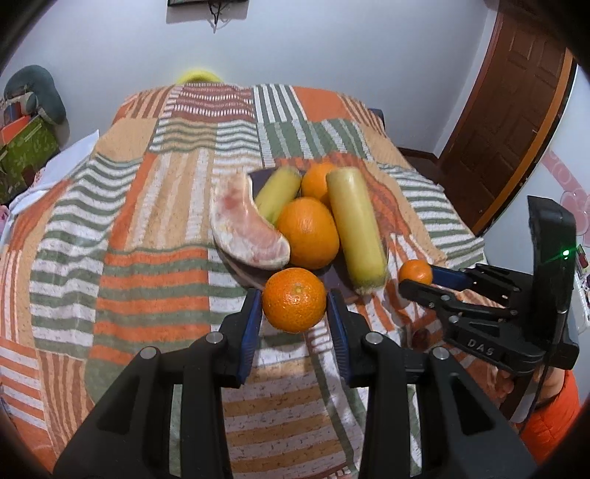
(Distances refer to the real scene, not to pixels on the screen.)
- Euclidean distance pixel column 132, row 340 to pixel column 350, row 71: 154.9 cm
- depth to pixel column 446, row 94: 132.5 cm
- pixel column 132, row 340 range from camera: 13.6 cm
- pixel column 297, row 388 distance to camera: 14.6 cm
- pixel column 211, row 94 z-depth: 41.8 cm
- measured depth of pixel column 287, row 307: 11.0 cm
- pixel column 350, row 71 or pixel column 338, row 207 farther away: pixel column 350, row 71
